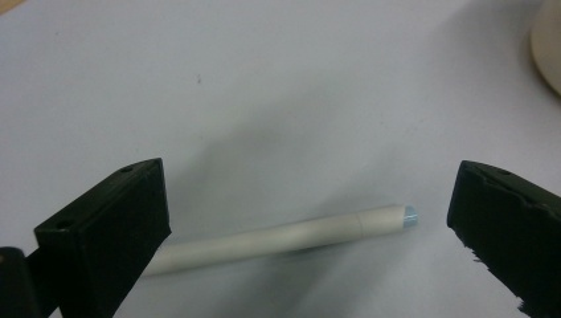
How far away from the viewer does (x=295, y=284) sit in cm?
14.1

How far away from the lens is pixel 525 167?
154mm

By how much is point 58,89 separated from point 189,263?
0.149 metres

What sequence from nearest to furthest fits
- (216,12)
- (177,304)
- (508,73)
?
(177,304), (508,73), (216,12)

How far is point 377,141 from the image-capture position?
0.164 meters

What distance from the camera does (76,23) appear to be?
20.7 centimetres

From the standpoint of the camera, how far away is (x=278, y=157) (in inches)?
6.47

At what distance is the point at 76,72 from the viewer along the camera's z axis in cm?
19.3

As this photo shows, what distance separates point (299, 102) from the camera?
6.90 inches

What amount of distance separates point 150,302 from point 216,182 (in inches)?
2.69

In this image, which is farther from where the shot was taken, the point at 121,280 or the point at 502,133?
the point at 502,133

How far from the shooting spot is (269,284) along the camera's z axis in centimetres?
14.2

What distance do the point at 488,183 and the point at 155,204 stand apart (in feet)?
0.301

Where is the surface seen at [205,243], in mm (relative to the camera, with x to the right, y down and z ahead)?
(-37, 41, 141)

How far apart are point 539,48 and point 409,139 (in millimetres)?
91

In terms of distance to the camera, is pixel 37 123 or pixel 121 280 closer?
pixel 121 280

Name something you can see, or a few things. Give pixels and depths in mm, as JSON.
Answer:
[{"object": "white pen", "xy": [278, 237], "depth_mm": 140}]

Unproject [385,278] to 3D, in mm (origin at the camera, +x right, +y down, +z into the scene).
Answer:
(51, 58, 140)
